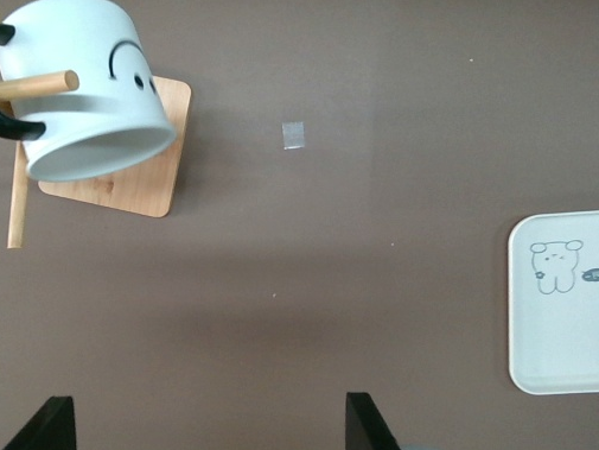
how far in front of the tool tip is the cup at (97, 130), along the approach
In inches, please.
Looks like 4 in.

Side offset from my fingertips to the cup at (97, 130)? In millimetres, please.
Maybe 73 mm to the left.

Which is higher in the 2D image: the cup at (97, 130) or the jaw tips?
In the 2D image, the cup at (97, 130) appears higher than the jaw tips.

